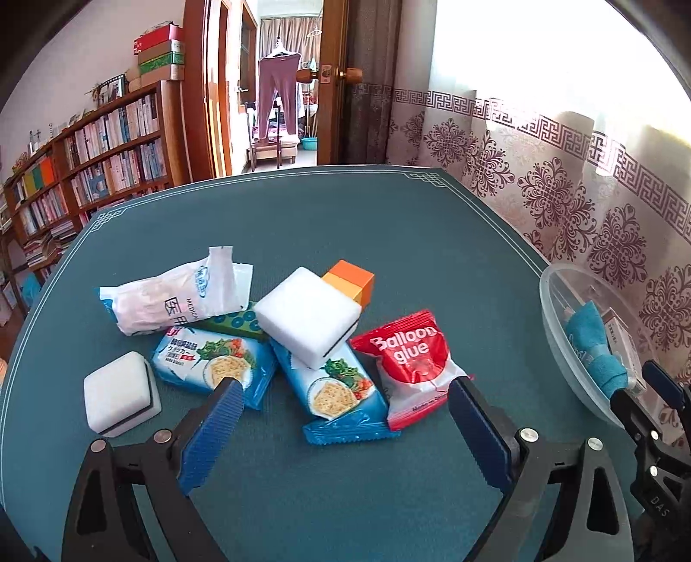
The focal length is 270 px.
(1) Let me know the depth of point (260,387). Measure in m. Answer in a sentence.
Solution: The image puts point (260,387) at a depth of 0.158 m.
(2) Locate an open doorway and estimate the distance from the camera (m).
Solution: (281,86), 1.816 m
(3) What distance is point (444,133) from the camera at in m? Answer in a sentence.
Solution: Point (444,133) lies at roughly 0.566 m from the camera.
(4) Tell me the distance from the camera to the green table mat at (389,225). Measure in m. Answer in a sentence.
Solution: From the viewpoint of this photo, the green table mat at (389,225) is 0.323 m away.
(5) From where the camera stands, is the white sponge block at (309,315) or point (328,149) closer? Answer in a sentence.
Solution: Of the white sponge block at (309,315) and point (328,149), the shallower in depth is the white sponge block at (309,315).
